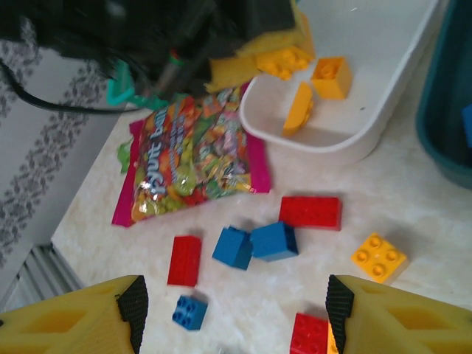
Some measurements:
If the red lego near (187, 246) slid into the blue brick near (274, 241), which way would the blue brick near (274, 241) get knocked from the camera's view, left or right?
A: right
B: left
A
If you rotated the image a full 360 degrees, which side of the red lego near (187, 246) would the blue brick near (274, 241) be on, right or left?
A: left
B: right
B
